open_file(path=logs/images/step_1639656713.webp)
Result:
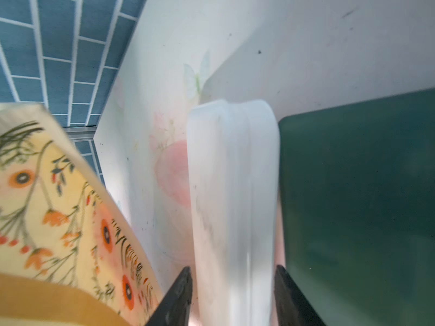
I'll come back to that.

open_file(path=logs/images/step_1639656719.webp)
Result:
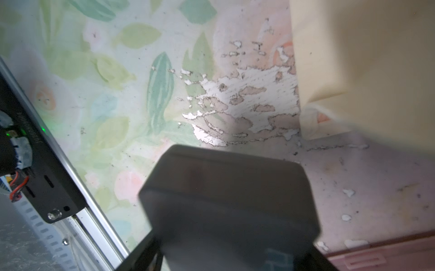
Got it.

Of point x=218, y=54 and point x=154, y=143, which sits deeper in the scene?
Point x=154, y=143.
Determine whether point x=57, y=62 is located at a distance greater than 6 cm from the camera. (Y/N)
Y.
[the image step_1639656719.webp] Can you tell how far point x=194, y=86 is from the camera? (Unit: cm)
12.4 cm.
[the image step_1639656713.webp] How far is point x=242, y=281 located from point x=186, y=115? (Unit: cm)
14.7 cm.
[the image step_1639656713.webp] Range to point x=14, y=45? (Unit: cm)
27.8 cm.
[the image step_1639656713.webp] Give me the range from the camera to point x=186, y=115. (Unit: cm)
19.2 cm.
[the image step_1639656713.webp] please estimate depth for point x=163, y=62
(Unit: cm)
21.2 cm.
